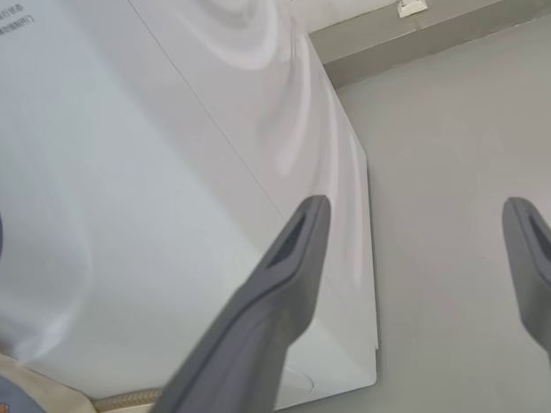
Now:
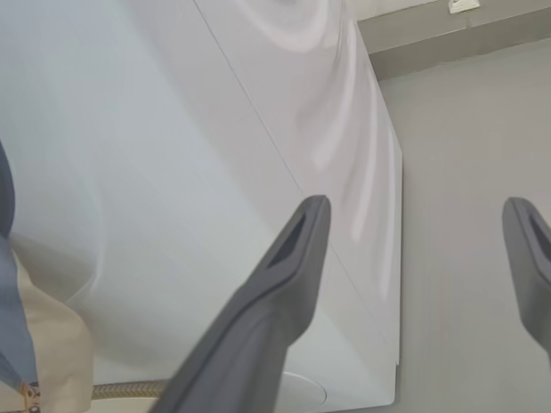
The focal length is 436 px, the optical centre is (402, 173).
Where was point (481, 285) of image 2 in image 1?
[448, 268]
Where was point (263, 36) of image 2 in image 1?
[219, 59]
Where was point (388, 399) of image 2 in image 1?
[370, 380]
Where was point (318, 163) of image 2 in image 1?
[282, 170]
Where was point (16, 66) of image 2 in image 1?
out of view
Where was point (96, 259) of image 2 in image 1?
[85, 276]
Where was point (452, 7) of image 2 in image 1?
[401, 11]
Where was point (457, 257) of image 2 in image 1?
[425, 245]
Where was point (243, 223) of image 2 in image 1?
[217, 227]
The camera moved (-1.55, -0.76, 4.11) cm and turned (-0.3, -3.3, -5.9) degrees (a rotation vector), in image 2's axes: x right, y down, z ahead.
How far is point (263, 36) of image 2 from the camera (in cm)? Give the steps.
Match in image 1: (219, 59)
Lens distortion: small
Without the rotation = (219, 59) rotated by (0.3, 3.3, 5.9) degrees = (260, 42)
Disparity in y = 42 - 36 = 6 px, too small to triangulate
Estimated depth ≈ 31.9 cm
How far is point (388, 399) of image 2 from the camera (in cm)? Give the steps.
Match in image 1: (370, 380)
Lens distortion: small
Without the rotation = (370, 380) rotated by (0.3, 3.3, 5.9) degrees = (374, 373)
Disparity in y = 373 - 399 = -26 px
Pixels from centre = 373 - 173 = 200 px
Depth = (focal length * move down - pixels from centre * move ahead) / disparity = (436 * (-0.76) - 200 * 4.11) / (-26) = (-331.36 - 822) / (-26) = -1153.36 / (-26) = 44.4 cm
